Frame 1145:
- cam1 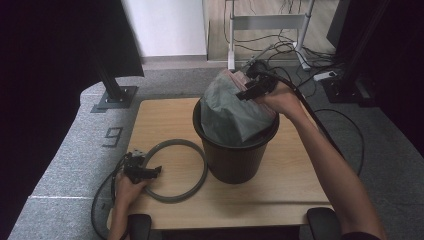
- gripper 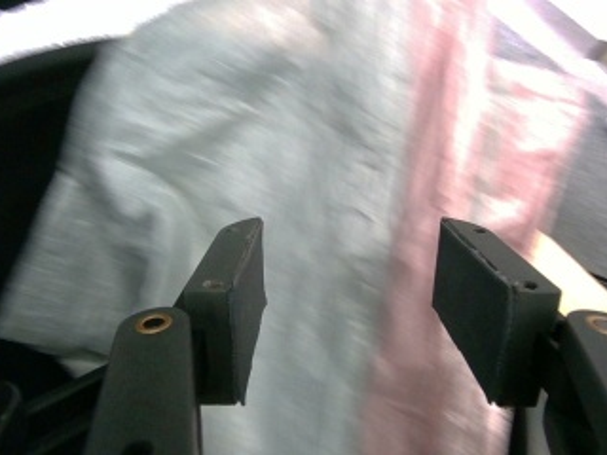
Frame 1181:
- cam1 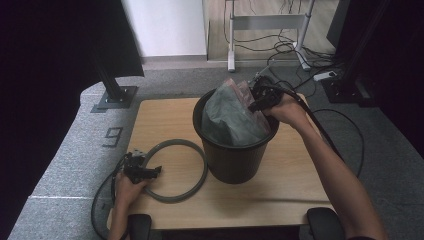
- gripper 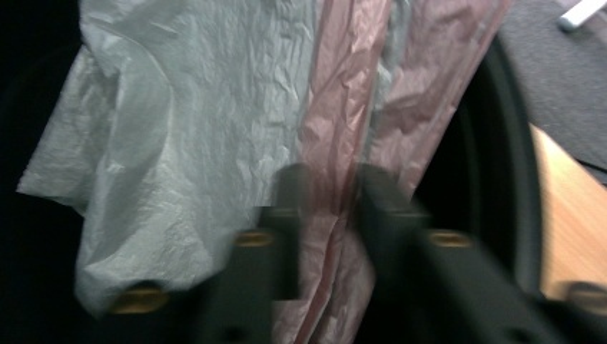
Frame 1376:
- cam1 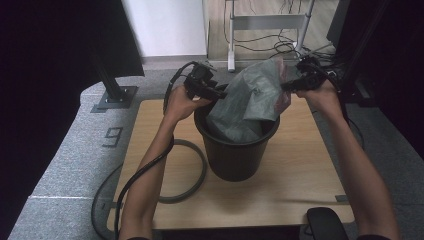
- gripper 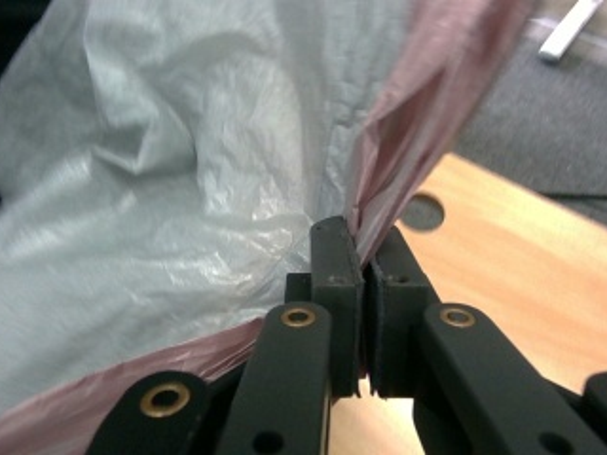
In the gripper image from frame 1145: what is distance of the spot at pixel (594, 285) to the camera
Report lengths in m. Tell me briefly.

Close to 0.43 metres.

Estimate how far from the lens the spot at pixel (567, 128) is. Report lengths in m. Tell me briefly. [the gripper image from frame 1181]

Around 1.10 metres.

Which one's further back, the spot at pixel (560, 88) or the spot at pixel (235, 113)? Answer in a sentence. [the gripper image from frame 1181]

The farther one is the spot at pixel (560, 88).

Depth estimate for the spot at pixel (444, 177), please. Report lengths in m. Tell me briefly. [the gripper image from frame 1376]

Looks like 0.45 metres.

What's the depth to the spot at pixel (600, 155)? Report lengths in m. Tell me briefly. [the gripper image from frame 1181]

Roughly 1.07 metres from the viewpoint.

